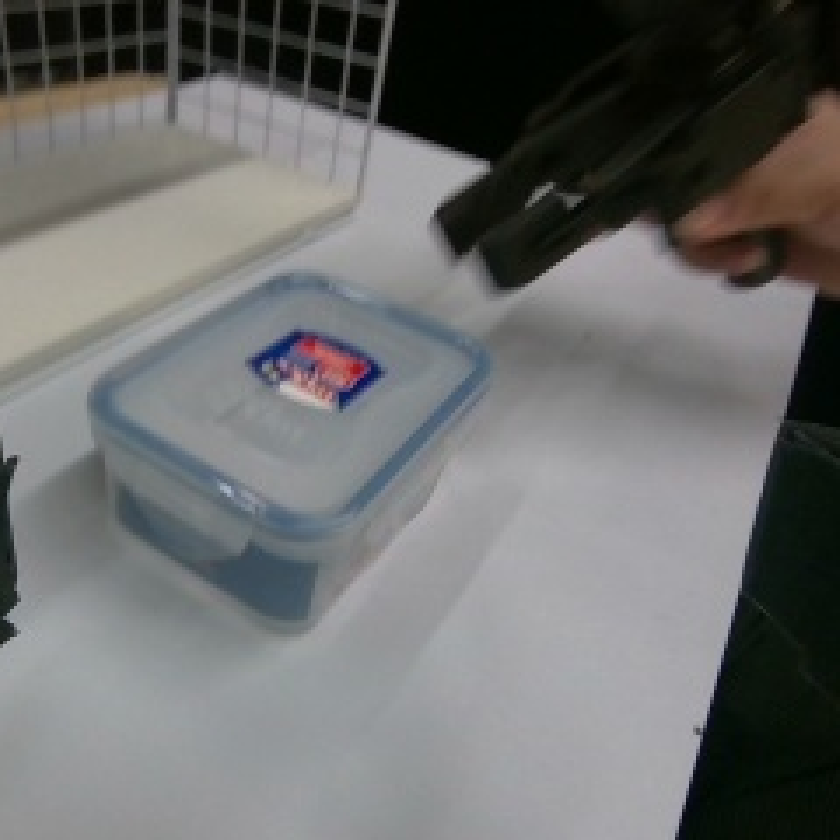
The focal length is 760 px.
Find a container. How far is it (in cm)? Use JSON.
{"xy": [278, 421], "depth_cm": 22.1}
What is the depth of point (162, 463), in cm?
20.6
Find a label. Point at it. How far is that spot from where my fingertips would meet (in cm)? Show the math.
Where the fingertips would meet: pixel (372, 471), depth ≈ 11.4 cm
Label: pixel (309, 365), depth ≈ 24.5 cm
Ahead = object depth - fingertip depth = 24.5 - 11.4 = 13.1 cm
Right of the fingertips ≈ -0.9 cm
Down from the fingertips ≈ -2.5 cm
Distance = √(ahead² + right² + down²) = √(13.1² + (-0.9)² + (-2.5)²) = 13.4 cm
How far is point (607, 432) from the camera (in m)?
0.328
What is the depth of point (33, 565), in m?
0.233
